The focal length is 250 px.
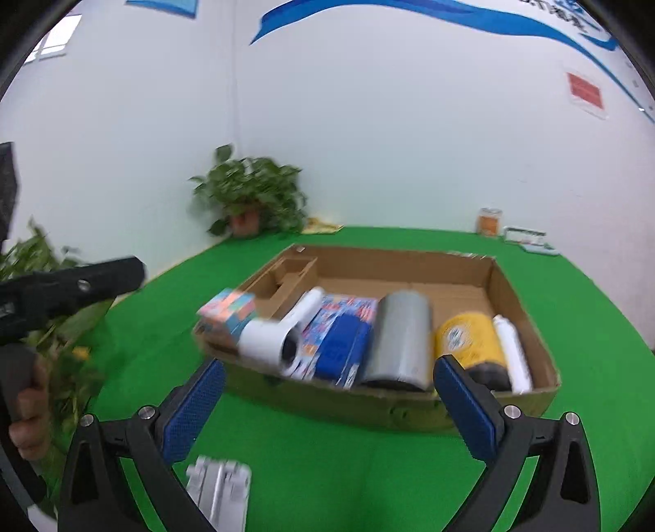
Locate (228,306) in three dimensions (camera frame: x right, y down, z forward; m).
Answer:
(-0.125, 0.039, 0.299)

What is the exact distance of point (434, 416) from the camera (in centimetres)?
20.0

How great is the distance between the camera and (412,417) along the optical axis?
0.687ft

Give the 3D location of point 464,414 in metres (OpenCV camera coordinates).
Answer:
(0.051, 0.051, 0.073)

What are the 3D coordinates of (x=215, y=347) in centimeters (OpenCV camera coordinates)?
(-14.5, 9.3, 29.5)

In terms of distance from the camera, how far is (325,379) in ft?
0.80

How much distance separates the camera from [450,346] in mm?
240

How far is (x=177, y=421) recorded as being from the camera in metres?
0.06

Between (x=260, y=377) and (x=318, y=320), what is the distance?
131mm

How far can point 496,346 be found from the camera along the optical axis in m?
0.21

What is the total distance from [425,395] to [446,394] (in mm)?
125

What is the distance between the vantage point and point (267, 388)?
255 mm

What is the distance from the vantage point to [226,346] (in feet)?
0.94

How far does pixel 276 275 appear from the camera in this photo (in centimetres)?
49.6

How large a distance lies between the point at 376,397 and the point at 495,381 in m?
0.12

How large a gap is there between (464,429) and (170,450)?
10.2 cm

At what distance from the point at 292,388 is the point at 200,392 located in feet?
0.57
